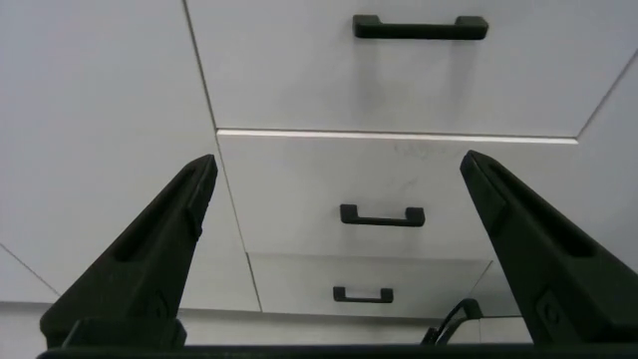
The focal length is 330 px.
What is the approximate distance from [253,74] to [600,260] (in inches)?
10.29

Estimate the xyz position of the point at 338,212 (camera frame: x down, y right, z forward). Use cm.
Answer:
(3.4, 2.3, 39.0)

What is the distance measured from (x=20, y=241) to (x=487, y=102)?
0.592 m

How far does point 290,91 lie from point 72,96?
198 mm

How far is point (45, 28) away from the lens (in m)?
0.257

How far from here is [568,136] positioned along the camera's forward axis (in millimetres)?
318

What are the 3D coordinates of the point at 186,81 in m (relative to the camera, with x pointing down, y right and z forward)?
(-0.089, -0.114, 0.284)

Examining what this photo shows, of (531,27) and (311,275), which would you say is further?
(311,275)

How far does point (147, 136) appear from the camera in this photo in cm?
32.2

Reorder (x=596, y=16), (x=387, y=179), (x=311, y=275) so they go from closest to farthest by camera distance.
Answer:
(x=596, y=16), (x=387, y=179), (x=311, y=275)

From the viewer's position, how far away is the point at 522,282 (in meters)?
0.093

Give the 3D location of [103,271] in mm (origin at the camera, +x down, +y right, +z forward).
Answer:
(20, -50, 75)

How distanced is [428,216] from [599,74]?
0.676 ft

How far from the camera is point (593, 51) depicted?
0.870 feet

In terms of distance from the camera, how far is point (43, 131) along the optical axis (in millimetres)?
321

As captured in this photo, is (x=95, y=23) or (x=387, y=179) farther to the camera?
(x=387, y=179)

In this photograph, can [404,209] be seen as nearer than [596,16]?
No

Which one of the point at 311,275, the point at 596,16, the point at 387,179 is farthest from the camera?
the point at 311,275

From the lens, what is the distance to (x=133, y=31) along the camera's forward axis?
0.257 meters

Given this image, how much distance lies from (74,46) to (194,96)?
0.098 m

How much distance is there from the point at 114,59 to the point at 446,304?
0.555 m

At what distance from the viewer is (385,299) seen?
0.515 m

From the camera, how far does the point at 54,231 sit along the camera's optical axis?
0.425 meters
